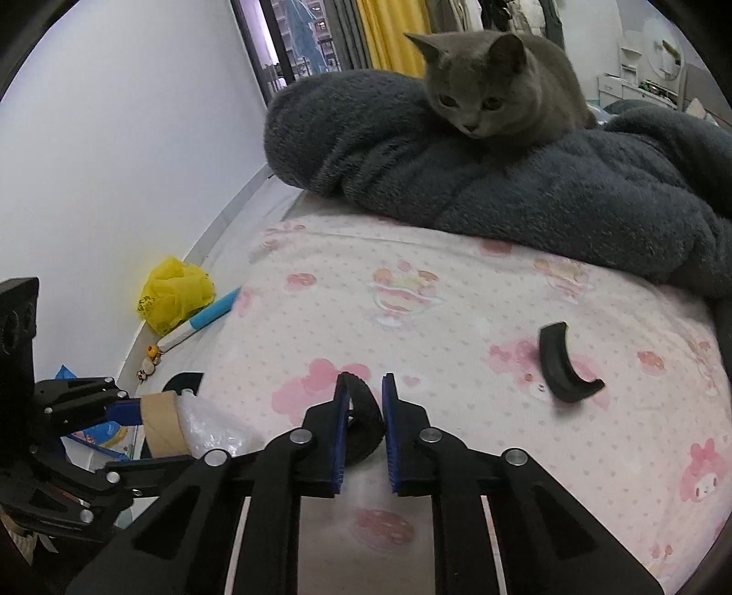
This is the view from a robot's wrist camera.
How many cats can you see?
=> I can see one cat.
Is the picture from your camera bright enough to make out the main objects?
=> Yes, bright enough.
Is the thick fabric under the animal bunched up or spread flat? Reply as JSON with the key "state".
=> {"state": "bunched up"}
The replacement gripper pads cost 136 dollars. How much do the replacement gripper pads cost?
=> The replacement gripper pads cost 136 dollars.
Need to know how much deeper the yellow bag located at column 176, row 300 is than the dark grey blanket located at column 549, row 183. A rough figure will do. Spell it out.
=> Six hundred seventy-eight millimetres
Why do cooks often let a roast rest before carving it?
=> Resting lets the juices settle back through the meat, so less runs out when it is cut.
